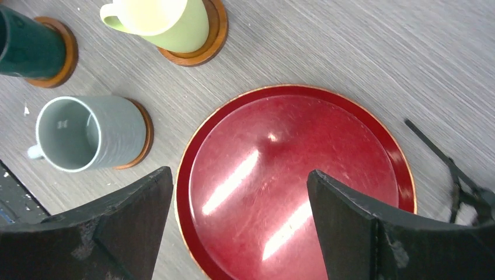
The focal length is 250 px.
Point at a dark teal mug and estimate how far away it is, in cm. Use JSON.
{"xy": [31, 43], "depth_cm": 33.1}
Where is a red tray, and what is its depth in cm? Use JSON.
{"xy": [289, 129], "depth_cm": 33.8}
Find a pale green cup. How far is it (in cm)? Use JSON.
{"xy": [169, 21], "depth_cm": 25.4}
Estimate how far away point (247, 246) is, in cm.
35.7
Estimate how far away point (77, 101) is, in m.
0.285
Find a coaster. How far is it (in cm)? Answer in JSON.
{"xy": [188, 59], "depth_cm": 34.9}
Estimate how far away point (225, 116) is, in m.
0.351
